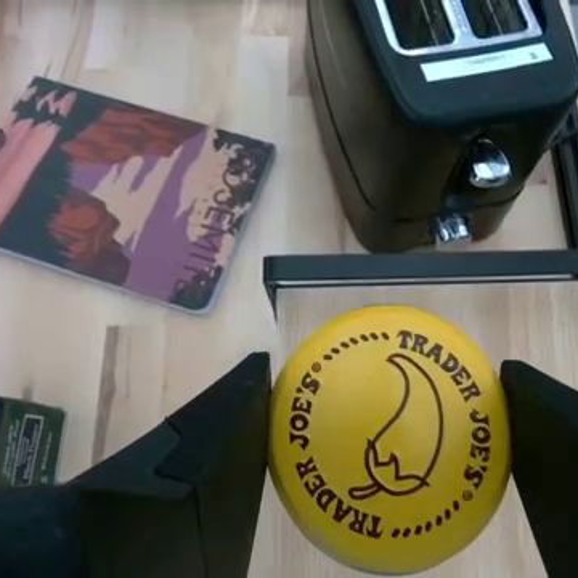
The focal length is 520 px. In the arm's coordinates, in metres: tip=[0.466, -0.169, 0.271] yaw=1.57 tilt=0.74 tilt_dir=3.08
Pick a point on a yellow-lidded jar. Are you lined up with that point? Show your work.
Yellow-lidded jar: pixel (389, 429)
Going straight down, the gripper lands at: (390, 381)
Error right in the picture ≈ -0.002 m
Error up in the picture ≈ -0.011 m
Picture right, in the arm's axes = (cos(yaw), sin(yaw)) = (cos(1.57), sin(1.57)) = (0.001, 1.000)
Picture up, in the arm's axes = (-sin(yaw), cos(yaw)) = (-1.000, 0.001)
Move = error right · picture right + error up · picture up = -0.002 · (0.001, 1.000) + (-0.011) · (-1.000, 0.001) = (0.011, -0.002) m
Goal = tip + move = (0.466, -0.169) + (0.011, -0.002) = (0.477, -0.171) m
Length of the move = √(0.011² + (-0.002)²) = 0.011 m
Lined up (within 0.02 m)? 0.011 < 0.02, so yes
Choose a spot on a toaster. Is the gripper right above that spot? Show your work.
Toaster: pixel (442, 97)
Going straight down, the gripper lands at: (390, 381)
Error right in the picture ≈ 0.047 m
Error up in the picture ≈ 0.171 m
Picture right, in the arm's axes = (cos(yaw), sin(yaw)) = (cos(1.57), sin(1.57)) = (0.001, 1.000)
Picture up, in the arm's axes = (-sin(yaw), cos(yaw)) = (-1.000, 0.001)
Move = error right · picture right + error up · picture up = 0.047 · (0.001, 1.000) + 0.171 · (-1.000, 0.001) = (-0.171, 0.047) m
Goal = tip + move = (0.466, -0.169) + (-0.171, 0.047) = (0.295, -0.122) m
Length of the move = √((-0.171)² + 0.047²) = 0.177 m
Lined up (within 0.02 m)? 0.177 ≥ 0.02, so no
